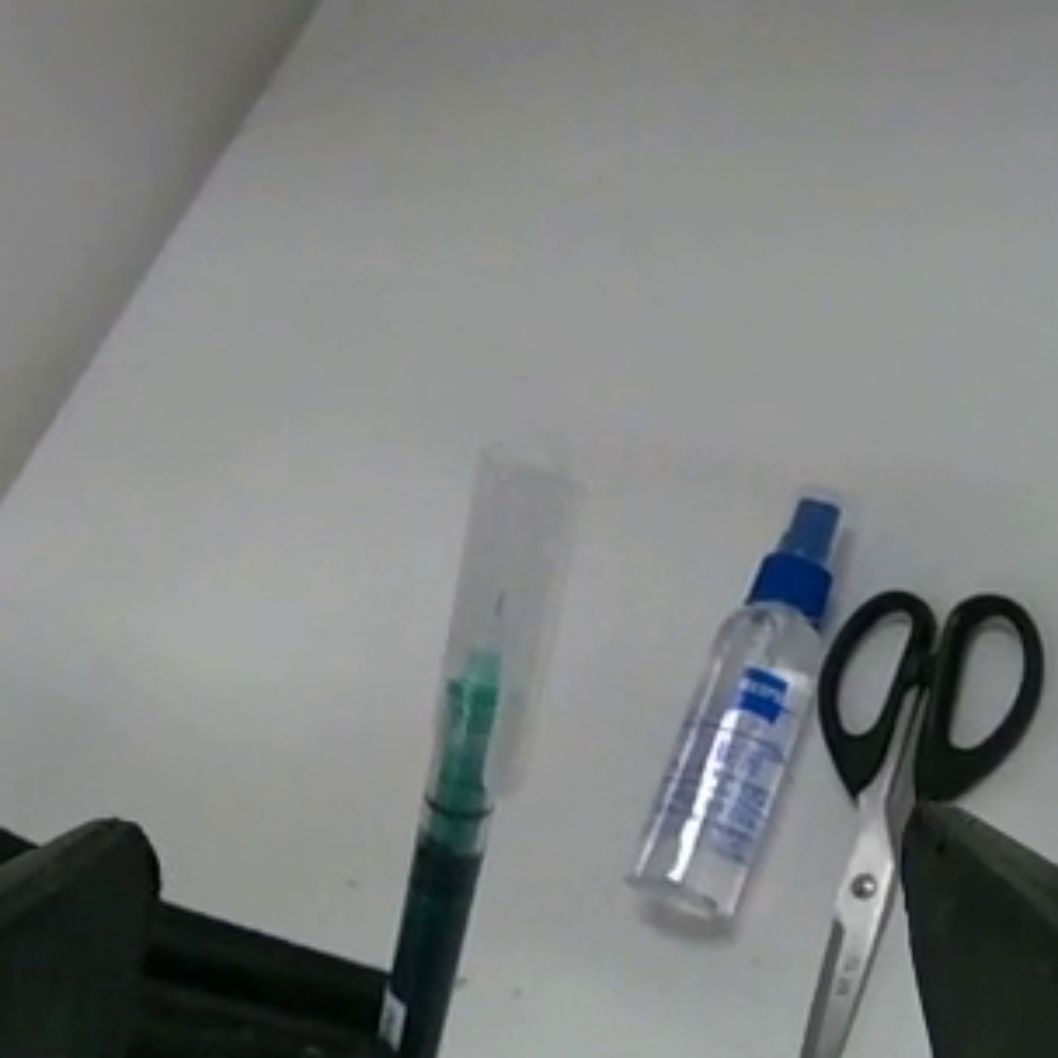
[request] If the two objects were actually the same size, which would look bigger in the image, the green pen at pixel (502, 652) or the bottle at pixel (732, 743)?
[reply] The green pen
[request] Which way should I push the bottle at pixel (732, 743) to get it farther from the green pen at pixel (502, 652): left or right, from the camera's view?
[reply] Right
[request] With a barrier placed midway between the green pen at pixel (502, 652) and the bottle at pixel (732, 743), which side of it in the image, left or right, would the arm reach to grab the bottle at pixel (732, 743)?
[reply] Right
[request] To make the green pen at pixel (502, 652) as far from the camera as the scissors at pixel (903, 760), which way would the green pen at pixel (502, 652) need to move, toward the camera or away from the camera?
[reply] Away from the camera
